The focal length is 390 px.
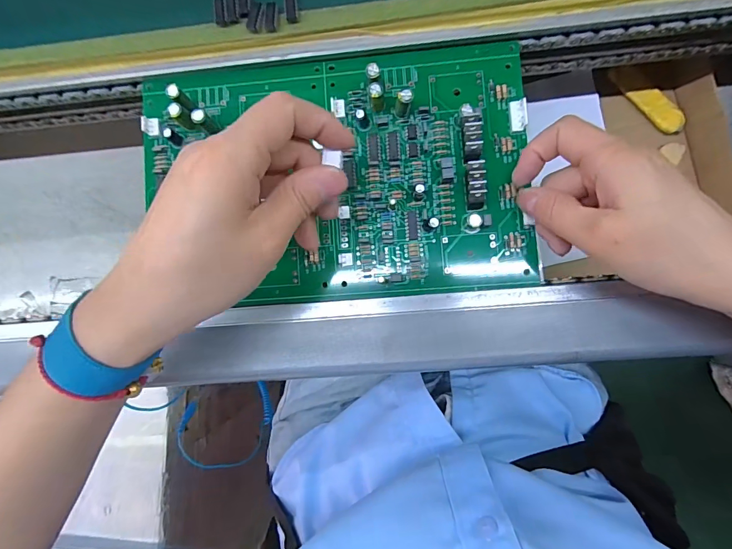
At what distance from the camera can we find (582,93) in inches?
13.66

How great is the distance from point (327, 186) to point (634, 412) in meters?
1.41

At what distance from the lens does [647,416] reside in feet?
3.83

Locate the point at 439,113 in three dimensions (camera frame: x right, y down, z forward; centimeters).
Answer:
(4.9, -10.8, 25.8)

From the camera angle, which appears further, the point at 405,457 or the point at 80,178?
the point at 80,178

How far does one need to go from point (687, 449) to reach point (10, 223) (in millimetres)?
1523

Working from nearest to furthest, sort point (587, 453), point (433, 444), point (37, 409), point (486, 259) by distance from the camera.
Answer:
point (37, 409) < point (486, 259) < point (433, 444) < point (587, 453)

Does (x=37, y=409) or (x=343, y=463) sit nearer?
(x=37, y=409)

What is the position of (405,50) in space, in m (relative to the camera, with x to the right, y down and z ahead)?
(0.027, -0.154, 0.264)

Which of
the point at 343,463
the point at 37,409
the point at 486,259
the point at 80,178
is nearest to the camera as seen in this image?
the point at 37,409

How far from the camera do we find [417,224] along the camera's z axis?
253 mm

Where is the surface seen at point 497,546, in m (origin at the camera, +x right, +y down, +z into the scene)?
(0.066, 0.137, 0.194)

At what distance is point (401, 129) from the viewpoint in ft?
0.84

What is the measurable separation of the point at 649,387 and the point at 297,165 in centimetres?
135.3

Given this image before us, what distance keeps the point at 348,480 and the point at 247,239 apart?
0.817ft

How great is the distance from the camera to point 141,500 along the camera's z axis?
49.7 cm

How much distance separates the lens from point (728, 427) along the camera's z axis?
0.98m

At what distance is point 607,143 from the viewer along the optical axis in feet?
0.64

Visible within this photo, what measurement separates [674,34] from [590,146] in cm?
14.3

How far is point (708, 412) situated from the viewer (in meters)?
1.00

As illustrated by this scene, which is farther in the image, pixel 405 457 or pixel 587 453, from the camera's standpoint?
pixel 587 453

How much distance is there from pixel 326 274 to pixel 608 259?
0.16 metres

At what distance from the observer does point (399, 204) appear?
0.26m
